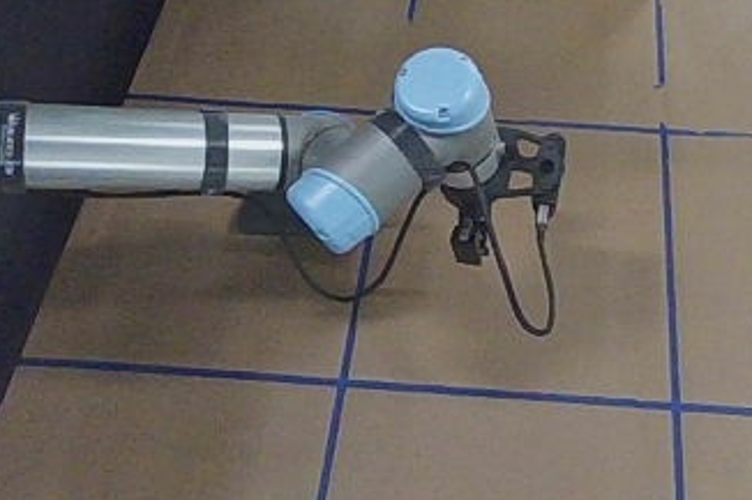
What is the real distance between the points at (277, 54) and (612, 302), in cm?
64.1
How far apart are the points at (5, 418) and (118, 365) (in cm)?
13.3
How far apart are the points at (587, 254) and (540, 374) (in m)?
0.174
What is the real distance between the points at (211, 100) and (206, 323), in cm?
35.9
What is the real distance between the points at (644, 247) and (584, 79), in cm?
29.5
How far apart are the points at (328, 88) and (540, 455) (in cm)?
61.7
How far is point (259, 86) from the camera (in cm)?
128.3
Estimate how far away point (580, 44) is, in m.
1.336
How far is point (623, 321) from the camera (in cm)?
106.5
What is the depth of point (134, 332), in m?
1.061
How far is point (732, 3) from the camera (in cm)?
139.1
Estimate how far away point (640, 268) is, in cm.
111.5
